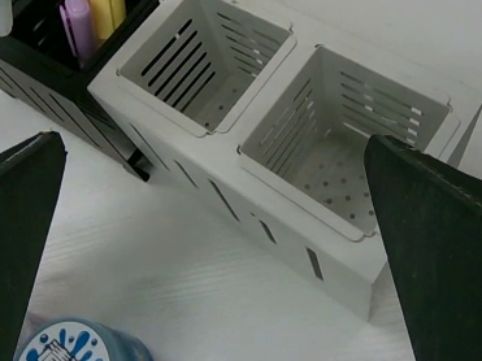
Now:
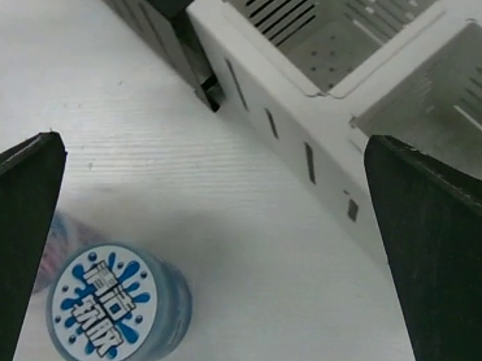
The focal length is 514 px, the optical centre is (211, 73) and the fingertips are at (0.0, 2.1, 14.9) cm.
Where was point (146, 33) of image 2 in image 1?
[67, 122]
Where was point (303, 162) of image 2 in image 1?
[221, 202]
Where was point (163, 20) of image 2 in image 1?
[71, 104]
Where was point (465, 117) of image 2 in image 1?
[357, 131]
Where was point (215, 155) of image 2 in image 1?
[152, 221]
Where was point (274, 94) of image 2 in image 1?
[172, 143]
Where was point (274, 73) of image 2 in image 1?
[169, 125]
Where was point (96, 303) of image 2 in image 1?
out of view
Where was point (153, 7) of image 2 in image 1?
[61, 94]
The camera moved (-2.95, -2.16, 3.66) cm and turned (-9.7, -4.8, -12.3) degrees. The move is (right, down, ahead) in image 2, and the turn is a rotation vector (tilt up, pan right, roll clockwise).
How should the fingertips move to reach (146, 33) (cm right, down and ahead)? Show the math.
Same point in image 1: (67, 122)
Lens distortion: small
Without the rotation = (67, 122) rotated by (9.7, 4.8, 12.3) degrees = (114, 9)
Parallax in x = 114 − 146 = -32 px
Pixels from centre = 114 − 211 = -97 px
Depth = (focal length × move right − pixels from centre × move ahead) ÷ parallax = (514 × (-2.95) − (-97) × 3.66) ÷ (-32) = (-1516.3 − (-355.02)) ÷ (-32) = -1161.28 ÷ (-32) = 36.3 cm
Right of the camera = (x − centre x) × depth ÷ focal length = (146 − 211) × 36.3 ÷ 514 = -4.6 cm
Down from the camera = (y − centre y) × depth ÷ focal length = (33 − 73) × 36.3 ÷ 514 = -2.8 cm
From the fingertips = (right, down, depth) − fingertips = (-4.6, -2.8, 36.3) − (0.0, 2.1, 14.9) = (-4.6, -4.9, 21.4) cm
Would the fingertips close on that exact spot? no
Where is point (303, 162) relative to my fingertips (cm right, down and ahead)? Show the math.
Same point in image 1: (221, 202)
Lens distortion: small
Without the rotation = (221, 202) rotated by (9.7, 4.8, 12.3) degrees = (245, 117)
Parallax in x = 245 − 303 = -58 px
Pixels from centre = 245 − 211 = 34 px
Depth = (focal length × move right − pixels from centre × move ahead) ÷ parallax = (514 × (-2.95) − 34 × 3.66) ÷ (-58) = (-1516.3 − 124.44) ÷ (-58) = -1640.74 ÷ (-58) = 28.3 cm
Right of the camera = (x − centre x) × depth ÷ focal length = (303 − 211) × 28.3 ÷ 514 = 5.1 cm
Down from the camera = (y − centre y) × depth ÷ focal length = (162 − 73) × 28.3 ÷ 514 = 4.9 cm
From the fingertips = (right, down, depth) − fingertips = (5.1, 4.9, 28.3) − (0.0, 2.1, 14.9) = (5.1, 2.8, 13.4) cm
Would the fingertips close on that exact spot? no
